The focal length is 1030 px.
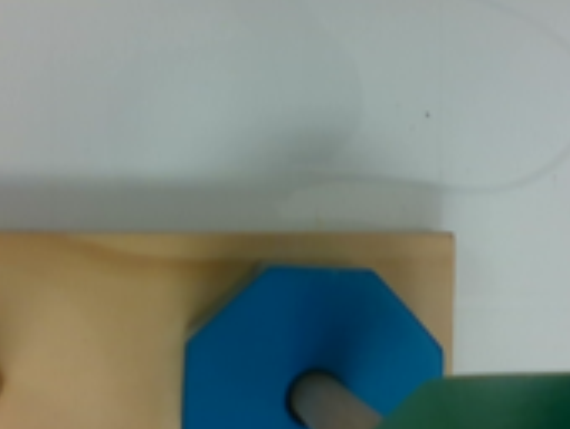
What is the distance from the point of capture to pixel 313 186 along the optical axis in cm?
32.5

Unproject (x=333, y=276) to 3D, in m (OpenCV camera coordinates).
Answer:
(0.014, 0.017, 0.287)

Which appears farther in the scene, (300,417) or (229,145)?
(229,145)

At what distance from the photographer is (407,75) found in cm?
32.7

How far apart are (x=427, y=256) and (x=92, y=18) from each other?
0.125 m

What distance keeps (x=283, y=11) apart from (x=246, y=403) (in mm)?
122

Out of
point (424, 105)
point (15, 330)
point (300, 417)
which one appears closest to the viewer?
point (300, 417)

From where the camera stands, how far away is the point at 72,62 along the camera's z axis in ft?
1.035

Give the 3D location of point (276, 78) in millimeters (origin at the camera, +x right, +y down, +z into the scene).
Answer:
(-3, -42, 322)

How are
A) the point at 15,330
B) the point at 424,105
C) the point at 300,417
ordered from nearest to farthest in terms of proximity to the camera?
the point at 300,417 → the point at 15,330 → the point at 424,105

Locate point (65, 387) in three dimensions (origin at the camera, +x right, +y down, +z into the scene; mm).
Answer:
(-65, 51, 304)

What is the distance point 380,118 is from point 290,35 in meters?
0.038

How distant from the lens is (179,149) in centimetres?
32.0

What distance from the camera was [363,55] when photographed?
325 mm

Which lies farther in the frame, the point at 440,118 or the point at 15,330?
the point at 440,118

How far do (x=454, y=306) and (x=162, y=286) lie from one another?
0.311ft

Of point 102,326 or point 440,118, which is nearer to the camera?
point 102,326

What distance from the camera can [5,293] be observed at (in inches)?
11.86

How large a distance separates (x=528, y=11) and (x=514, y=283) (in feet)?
0.284

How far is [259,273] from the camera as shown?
286mm

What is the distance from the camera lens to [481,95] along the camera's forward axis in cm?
33.0

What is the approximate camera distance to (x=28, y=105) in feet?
1.031

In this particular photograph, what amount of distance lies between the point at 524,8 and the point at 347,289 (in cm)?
11.3
